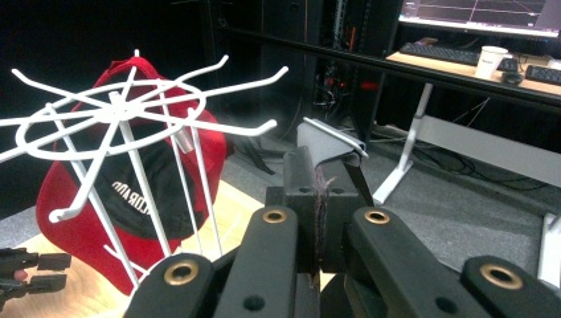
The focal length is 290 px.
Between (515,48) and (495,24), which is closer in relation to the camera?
(495,24)

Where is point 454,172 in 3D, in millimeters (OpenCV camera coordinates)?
(1078, 89, 1768)

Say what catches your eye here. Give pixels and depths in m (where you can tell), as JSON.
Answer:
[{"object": "red cap", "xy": [73, 224]}, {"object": "keyboard", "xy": [455, 54], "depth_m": 1.169}, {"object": "paper cup", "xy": [491, 60], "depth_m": 0.975}]

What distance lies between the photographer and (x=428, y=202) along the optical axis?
5.098 ft

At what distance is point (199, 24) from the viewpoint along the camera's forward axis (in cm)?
142.9

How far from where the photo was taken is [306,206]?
0.080 metres

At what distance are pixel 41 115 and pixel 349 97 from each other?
206.7cm

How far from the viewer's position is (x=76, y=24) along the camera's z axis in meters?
1.030

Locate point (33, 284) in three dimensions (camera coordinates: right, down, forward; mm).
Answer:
(-333, 170, 387)

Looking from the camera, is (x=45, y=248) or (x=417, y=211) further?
(x=417, y=211)

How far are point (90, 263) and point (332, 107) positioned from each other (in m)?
1.780

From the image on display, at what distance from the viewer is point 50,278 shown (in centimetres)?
40.0

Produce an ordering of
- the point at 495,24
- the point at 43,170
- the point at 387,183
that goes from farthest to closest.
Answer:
the point at 387,183
the point at 43,170
the point at 495,24

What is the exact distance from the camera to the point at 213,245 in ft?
1.870

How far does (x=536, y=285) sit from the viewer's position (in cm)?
5.0

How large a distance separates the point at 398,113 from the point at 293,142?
84.4 centimetres

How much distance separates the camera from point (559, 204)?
60.99 inches

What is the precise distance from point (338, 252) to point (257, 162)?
63.56 inches
